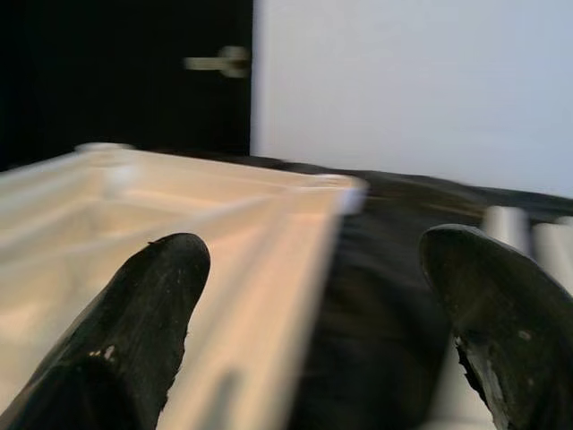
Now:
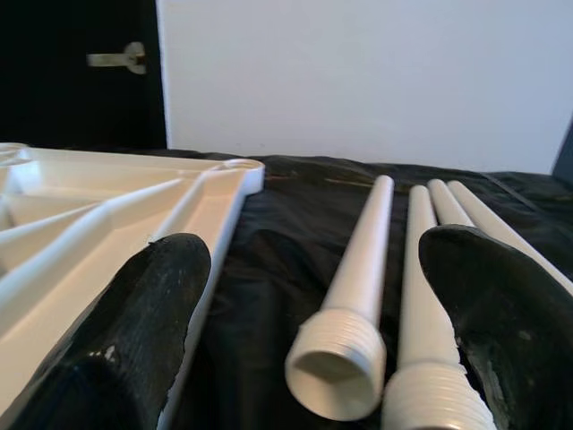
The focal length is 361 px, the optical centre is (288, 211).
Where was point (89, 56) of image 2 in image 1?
[186, 60]
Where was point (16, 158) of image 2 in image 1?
[110, 159]
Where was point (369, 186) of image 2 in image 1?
[478, 217]
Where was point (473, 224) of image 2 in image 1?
out of view
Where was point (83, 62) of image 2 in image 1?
[179, 65]
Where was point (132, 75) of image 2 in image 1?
[224, 79]
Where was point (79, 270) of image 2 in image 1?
hidden
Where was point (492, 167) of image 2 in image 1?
out of view
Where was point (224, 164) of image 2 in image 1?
[314, 180]
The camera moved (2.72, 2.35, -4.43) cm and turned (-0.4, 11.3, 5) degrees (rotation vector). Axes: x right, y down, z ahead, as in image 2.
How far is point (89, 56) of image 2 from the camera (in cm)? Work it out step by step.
Match in image 1: (186, 60)
Lens distortion: small
Corrected for the turn = (186, 60) rotated by (0.4, -11.3, -5) degrees = (88, 58)
Parallax in y = 58 - 56 = 2 px, too small to triangulate
Estimated depth ≈ 76.1 cm
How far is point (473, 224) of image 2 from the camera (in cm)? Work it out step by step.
Match in image 1: out of view, so can't triangulate
Estimated depth ≈ 37.6 cm
